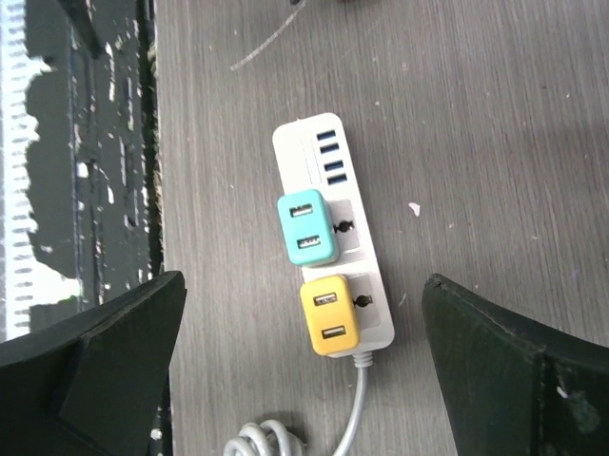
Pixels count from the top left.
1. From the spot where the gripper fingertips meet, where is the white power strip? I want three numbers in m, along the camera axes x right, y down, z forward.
[0.024, -0.059, 0.122]
